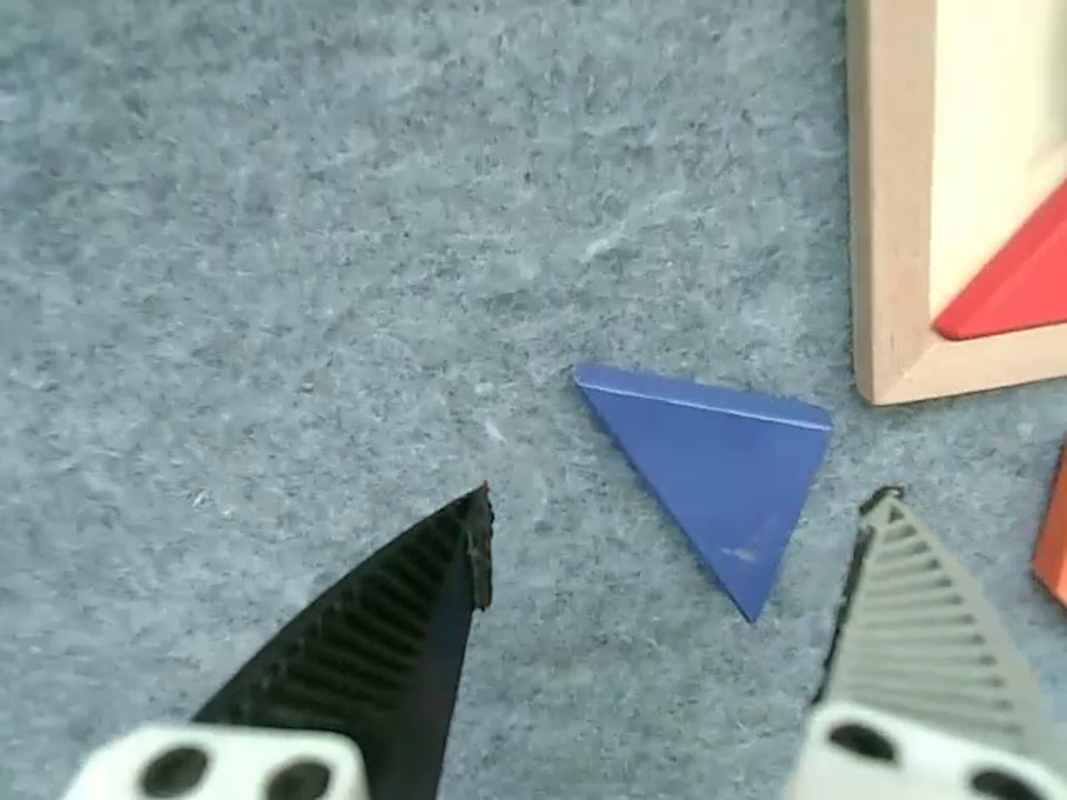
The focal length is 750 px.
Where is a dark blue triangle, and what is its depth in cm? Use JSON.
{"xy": [716, 462], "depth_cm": 13.7}
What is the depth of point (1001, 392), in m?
0.141
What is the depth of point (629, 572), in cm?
15.9
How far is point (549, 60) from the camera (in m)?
0.119
